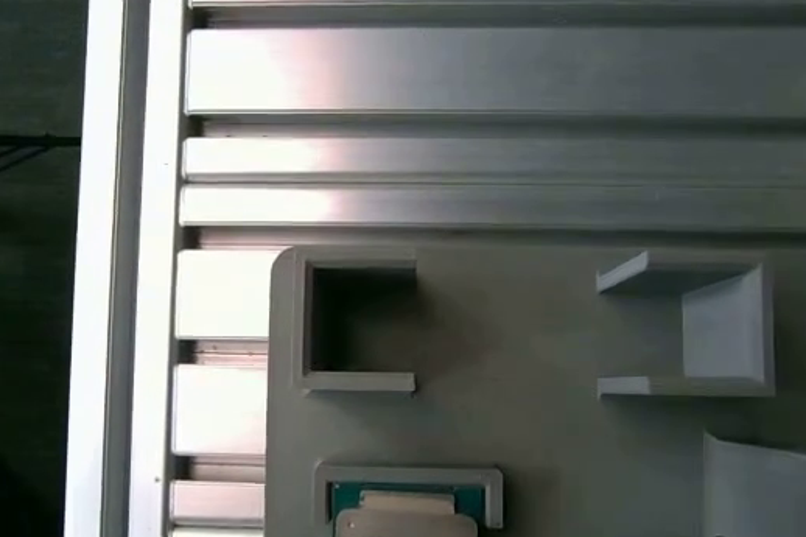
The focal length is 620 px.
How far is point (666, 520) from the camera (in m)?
0.196
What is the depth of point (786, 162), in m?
0.207
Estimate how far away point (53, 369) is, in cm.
108.8
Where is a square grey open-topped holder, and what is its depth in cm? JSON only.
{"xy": [721, 290], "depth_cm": 17.7}
